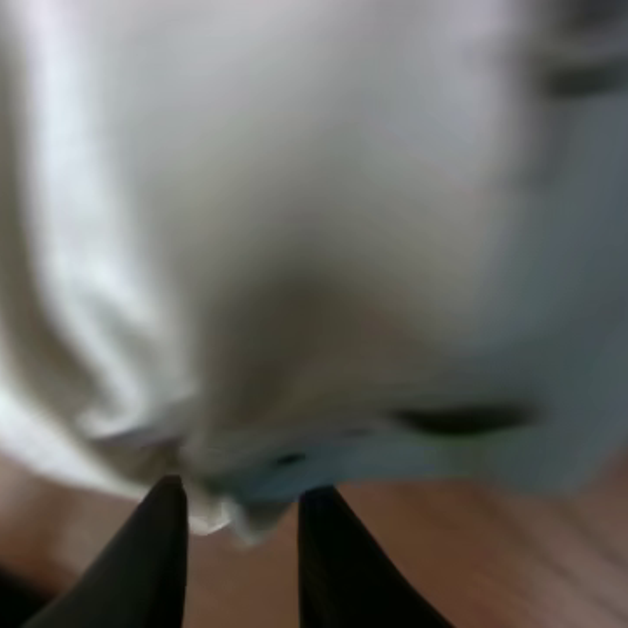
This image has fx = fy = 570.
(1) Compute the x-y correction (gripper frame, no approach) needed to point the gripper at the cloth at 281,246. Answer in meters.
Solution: 0.007 m right, 0.039 m up.
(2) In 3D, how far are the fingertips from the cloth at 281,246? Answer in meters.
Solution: Approximately 0.048 m.
